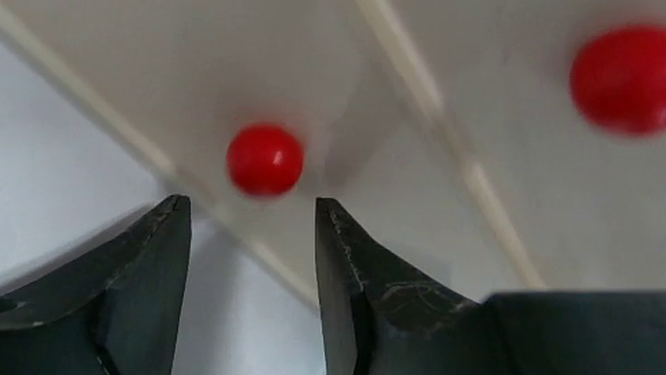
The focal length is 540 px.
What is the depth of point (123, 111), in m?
0.143
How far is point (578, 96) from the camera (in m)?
0.107
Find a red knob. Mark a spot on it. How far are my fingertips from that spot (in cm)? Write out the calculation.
Where the fingertips would meet: at (250, 209), depth ≈ 14.9 cm
Red knob: at (634, 76), depth ≈ 9.7 cm
Forward = object depth − fingertip depth = 9.7 − 14.9 = -5.2 cm
Right of the fingertips ≈ 7.1 cm
Down from the fingertips ≈ -3.0 cm
Straight-line distance = √(forward² + right² + down²) = √((-5.2)² + 7.1² + (-3.0)²) = 9.3 cm
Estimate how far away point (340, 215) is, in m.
0.125
